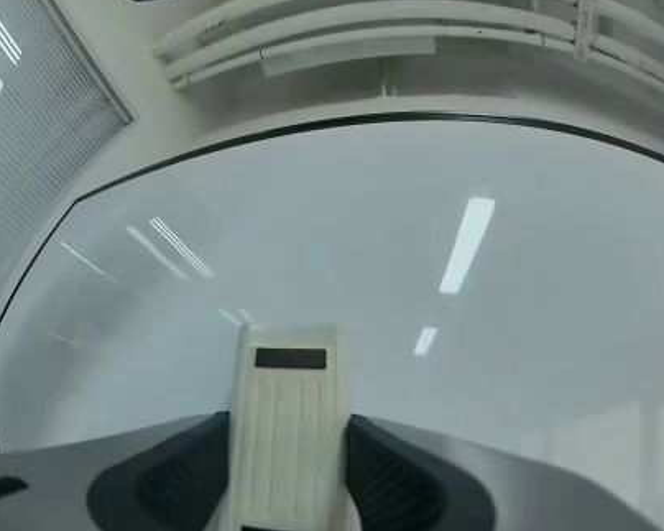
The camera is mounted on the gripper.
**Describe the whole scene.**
A gripper with dark ribbed pads holds a cream, ridged object in front of a large glossy white board that reflects bright lights. White pipes run along the wall beyond the board's dark edge, and a slatted blind shows in the upper left corner.

**Which is farther out, pixel x=150, y=102 or pixel x=242, y=232?**
pixel x=150, y=102

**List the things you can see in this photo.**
A cream rectangular object held between two dark gripper pads, a glossy white board with a dark edge, white pipes and part of a slatted blind.

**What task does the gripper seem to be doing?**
Probably wiping a whiteboard

**what's the real distance pixel x=242, y=232 to the cream rectangular plastic eraser at x=286, y=434**
about 172 mm

**How far does the camera sit from pixel x=321, y=290?**
about 160 mm

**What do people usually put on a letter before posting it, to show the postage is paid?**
A stamp

**How far off is the cream rectangular plastic eraser at x=286, y=434 from whoever took this picture?**
about 85 mm

